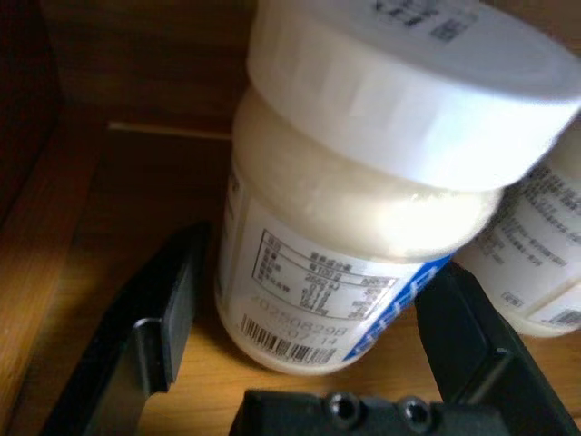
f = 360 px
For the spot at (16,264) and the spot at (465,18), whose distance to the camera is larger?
The spot at (16,264)

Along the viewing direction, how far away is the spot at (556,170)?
9.5 cm

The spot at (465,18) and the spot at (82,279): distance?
13.0 cm

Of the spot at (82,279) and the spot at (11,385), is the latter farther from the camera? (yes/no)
No

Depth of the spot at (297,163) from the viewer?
6.2 cm

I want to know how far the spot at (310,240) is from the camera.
6.5 cm

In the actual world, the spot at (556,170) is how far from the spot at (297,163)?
7.8 cm

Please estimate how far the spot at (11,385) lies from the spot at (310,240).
9.2 cm

